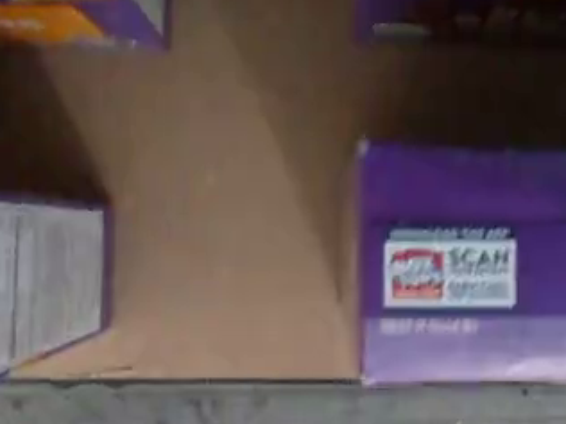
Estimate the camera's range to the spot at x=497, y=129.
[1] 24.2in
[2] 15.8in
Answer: [2]
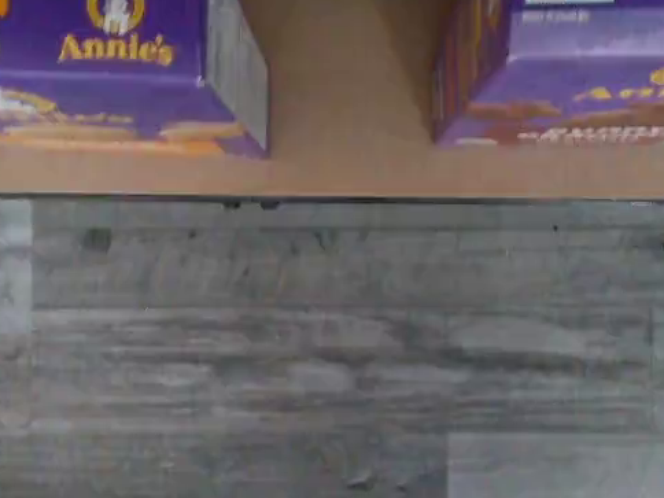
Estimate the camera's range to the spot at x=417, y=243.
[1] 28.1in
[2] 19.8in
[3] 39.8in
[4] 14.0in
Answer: [2]
